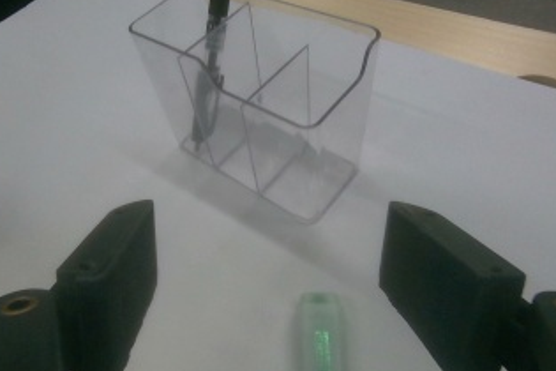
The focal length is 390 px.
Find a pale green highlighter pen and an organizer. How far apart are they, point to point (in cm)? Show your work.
Pale green highlighter pen: pixel (318, 310), depth: about 20.0 cm
Organizer: pixel (290, 82), depth: about 21.6 cm
Offset in the image plane: about 12.4 cm
Depth offset = 21.6 - 20.0 = 1.6 cm
Straight-line distance = sqrt(offset in the image plane^2 + depth offset^2) = sqrt(12.4^2 + 1.6^2) = 12.5 cm
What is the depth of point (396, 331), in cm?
20.1
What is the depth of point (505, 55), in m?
0.334
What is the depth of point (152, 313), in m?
0.228
